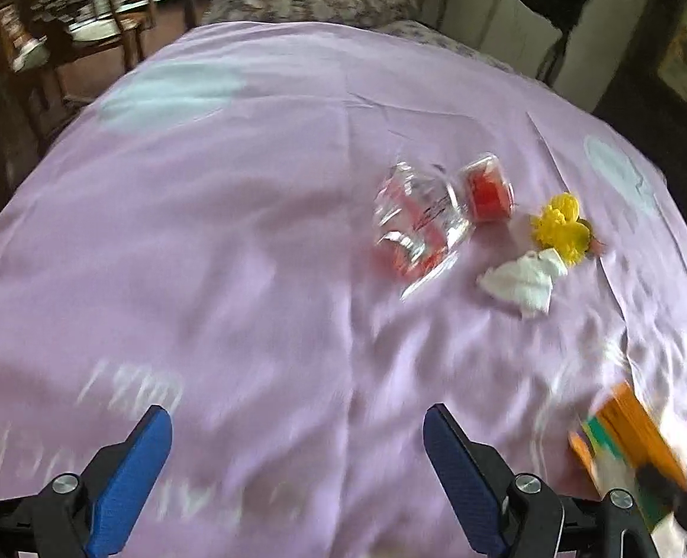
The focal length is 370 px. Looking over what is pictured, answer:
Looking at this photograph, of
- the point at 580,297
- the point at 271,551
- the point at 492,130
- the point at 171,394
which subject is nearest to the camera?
the point at 271,551

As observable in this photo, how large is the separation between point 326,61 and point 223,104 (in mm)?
162

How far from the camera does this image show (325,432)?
16.8 centimetres

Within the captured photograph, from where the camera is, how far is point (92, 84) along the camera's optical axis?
1350mm

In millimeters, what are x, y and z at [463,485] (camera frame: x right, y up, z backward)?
(32, -51, -78)

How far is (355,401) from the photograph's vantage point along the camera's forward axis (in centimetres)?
17.9

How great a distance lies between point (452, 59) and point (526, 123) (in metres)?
0.179

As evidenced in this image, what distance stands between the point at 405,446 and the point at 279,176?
200 mm

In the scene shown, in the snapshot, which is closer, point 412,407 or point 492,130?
point 412,407

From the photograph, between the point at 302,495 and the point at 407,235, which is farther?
the point at 407,235

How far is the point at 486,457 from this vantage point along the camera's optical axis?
0.080m

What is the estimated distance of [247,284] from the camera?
206 mm

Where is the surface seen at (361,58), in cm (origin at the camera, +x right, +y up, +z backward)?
(3.1, 29.0, -41.5)

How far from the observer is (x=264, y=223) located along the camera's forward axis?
0.233 m

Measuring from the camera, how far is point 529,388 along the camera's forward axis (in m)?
0.197

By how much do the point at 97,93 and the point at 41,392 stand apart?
1.799 meters

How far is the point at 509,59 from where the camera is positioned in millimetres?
1248

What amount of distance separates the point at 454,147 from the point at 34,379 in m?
0.379

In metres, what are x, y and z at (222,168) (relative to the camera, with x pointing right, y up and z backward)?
(-0.089, 0.086, -0.257)

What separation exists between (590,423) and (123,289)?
0.310m

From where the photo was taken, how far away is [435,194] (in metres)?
0.220

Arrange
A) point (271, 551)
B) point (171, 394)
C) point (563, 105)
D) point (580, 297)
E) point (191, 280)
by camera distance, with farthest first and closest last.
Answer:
point (563, 105), point (580, 297), point (191, 280), point (171, 394), point (271, 551)

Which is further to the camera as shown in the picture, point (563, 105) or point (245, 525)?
point (563, 105)
